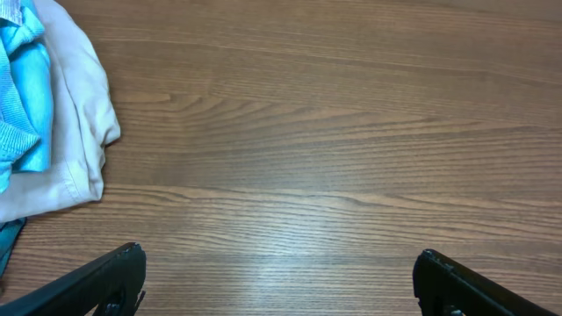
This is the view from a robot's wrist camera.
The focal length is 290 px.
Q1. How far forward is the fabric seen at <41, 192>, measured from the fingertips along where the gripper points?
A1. About 142 millimeters, forward only.

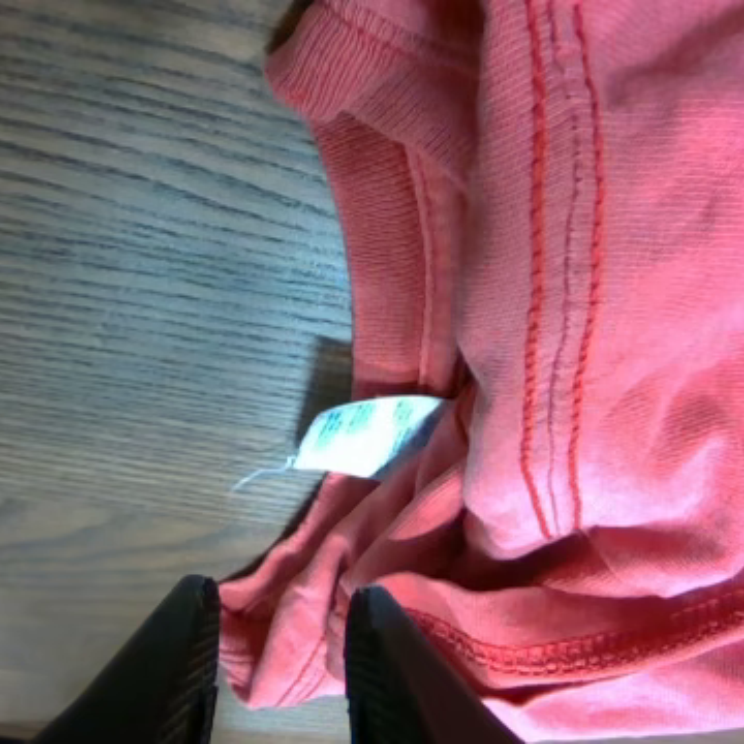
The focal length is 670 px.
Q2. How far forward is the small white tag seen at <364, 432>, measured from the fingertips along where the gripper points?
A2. About 63 millimeters, forward only.

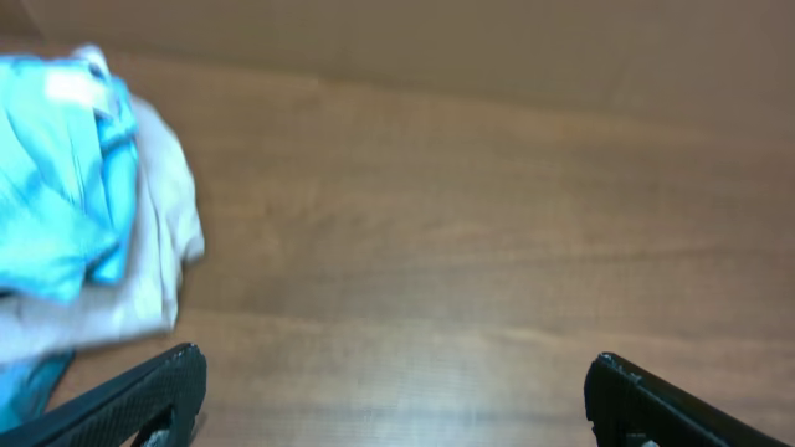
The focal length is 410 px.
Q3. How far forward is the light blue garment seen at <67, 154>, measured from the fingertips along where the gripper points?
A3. About 182 millimeters, forward only.

